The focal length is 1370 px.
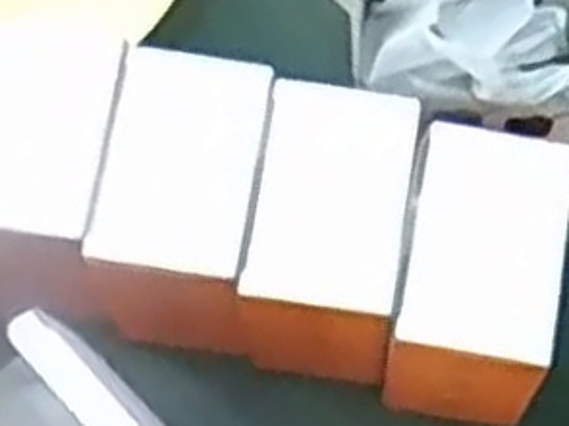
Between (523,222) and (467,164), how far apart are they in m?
0.035

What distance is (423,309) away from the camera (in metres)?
0.546

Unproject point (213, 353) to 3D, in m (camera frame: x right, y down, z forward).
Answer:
(-0.033, 0.066, 0.641)

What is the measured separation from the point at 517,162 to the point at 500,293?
0.061 m

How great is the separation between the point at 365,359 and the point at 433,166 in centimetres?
9.4

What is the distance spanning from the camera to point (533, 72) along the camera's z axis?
580 millimetres

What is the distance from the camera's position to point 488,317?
541mm

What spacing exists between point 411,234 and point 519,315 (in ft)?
0.186

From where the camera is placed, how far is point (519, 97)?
1.898 ft

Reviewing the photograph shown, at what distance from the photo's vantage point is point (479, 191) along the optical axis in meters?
0.566

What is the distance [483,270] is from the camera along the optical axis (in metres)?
0.549

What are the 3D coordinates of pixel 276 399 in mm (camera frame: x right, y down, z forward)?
(-3, 88, 645)

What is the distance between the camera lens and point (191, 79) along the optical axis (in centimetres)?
58.3

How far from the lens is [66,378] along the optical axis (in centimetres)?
48.8

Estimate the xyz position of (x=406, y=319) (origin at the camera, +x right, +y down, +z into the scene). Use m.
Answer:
(0.048, 0.042, 0.542)

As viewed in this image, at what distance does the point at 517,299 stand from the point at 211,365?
167 mm

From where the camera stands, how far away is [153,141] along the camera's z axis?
572mm
